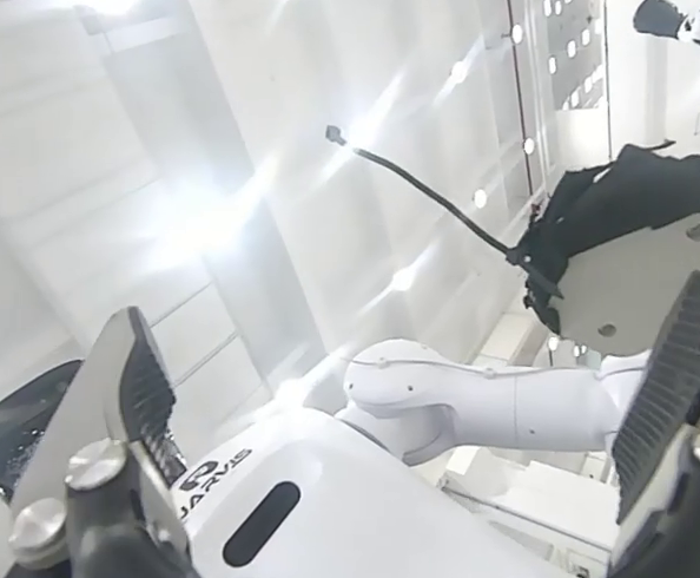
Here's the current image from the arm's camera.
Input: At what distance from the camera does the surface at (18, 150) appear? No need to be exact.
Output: Estimated at 454 cm.
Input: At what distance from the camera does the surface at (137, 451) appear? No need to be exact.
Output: Estimated at 9 cm.
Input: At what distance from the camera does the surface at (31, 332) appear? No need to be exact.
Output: Estimated at 492 cm.
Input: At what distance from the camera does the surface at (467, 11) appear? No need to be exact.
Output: Estimated at 669 cm.
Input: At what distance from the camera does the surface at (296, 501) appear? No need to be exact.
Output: Estimated at 42 cm.
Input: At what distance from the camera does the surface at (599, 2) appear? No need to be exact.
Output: Estimated at 633 cm.
